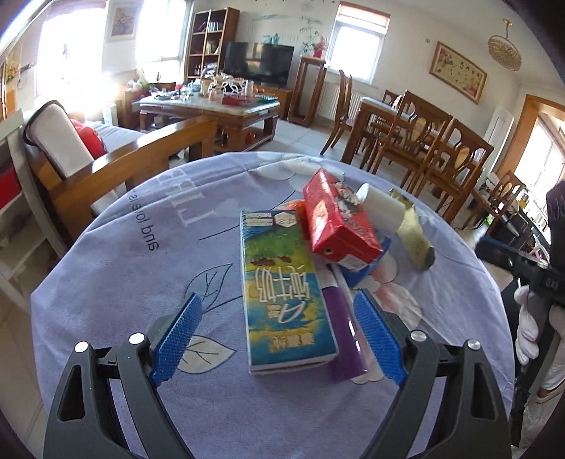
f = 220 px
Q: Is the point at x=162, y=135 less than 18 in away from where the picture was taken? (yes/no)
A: no
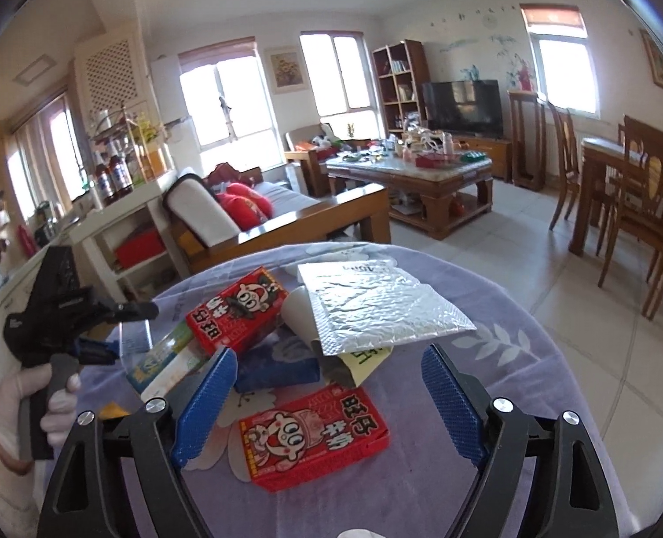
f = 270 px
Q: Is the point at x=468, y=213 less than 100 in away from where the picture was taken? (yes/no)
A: yes
